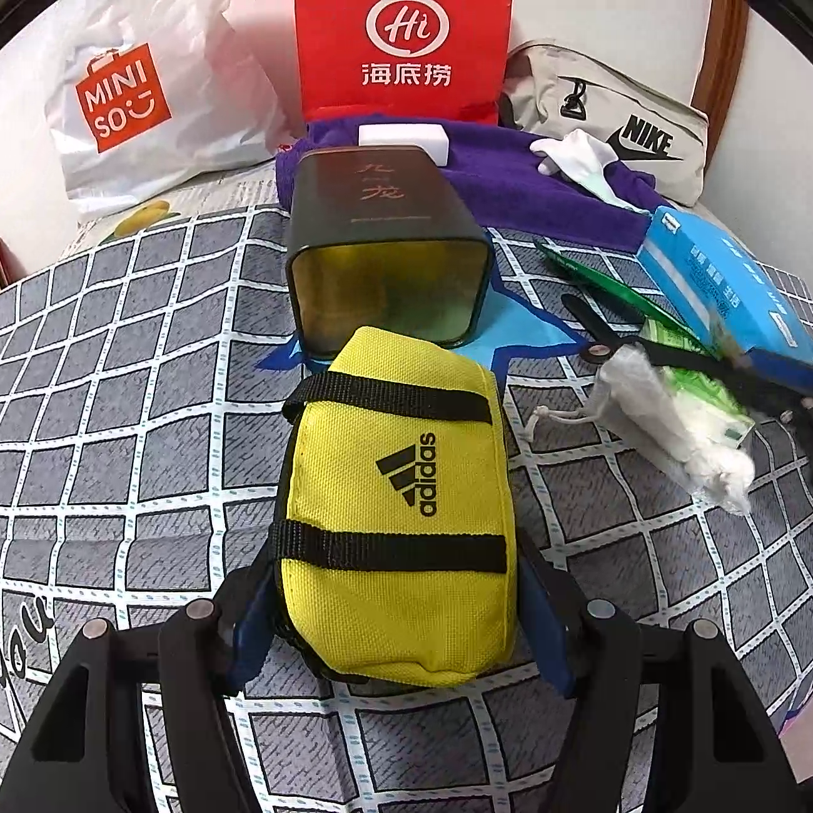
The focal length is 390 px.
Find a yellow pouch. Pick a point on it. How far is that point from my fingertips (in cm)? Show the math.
Where the fingertips would meet: at (399, 534), depth ≈ 13.1 cm
Yellow pouch: at (393, 540), depth ≈ 9.5 cm
Forward = object depth - fingertip depth = 9.5 - 13.1 = -3.6 cm
Right of the fingertips ≈ -0.1 cm
Down from the fingertips ≈ -0.8 cm
Distance = √(forward² + right² + down²) = √((-3.6)² + (-0.1)² + (-0.8)²) = 3.7 cm
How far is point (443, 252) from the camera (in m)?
0.132
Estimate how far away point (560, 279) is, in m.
0.215
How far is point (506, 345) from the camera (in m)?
0.181
